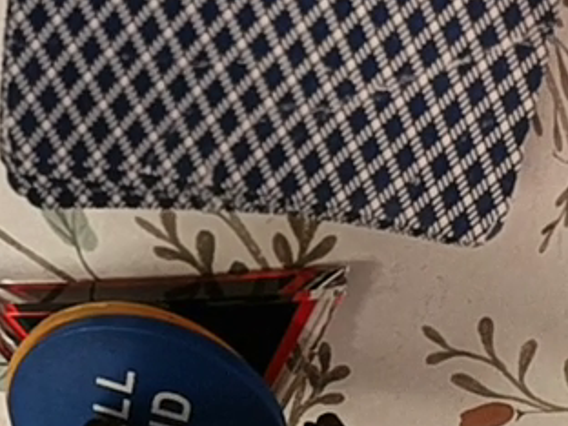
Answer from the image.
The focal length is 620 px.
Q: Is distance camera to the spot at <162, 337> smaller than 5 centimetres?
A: No.
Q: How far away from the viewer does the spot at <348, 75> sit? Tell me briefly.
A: Somewhere near 7 centimetres.
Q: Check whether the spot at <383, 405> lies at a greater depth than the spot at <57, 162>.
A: Yes.
